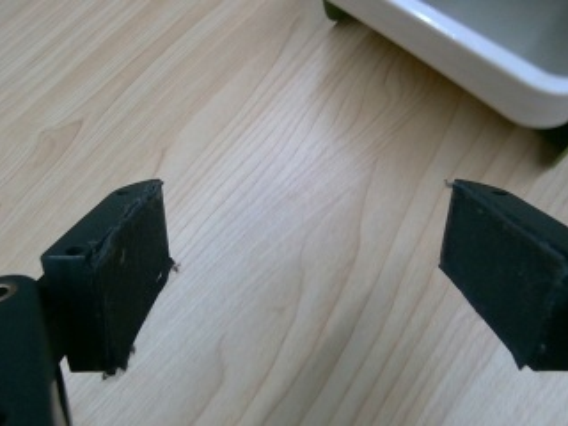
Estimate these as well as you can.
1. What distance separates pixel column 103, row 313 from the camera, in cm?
Roughly 7.2 centimetres from the viewpoint.
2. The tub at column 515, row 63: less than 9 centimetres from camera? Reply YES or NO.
NO
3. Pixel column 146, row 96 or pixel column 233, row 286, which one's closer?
That's pixel column 233, row 286.
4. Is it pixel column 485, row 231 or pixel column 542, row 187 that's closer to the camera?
Going with pixel column 485, row 231.
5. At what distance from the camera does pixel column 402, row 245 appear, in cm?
Its depth is about 16.9 centimetres.
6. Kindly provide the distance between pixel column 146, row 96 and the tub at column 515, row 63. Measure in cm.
About 19.1 centimetres, straight-line.
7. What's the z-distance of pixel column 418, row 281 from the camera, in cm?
It's roughly 16.3 centimetres from the lens.
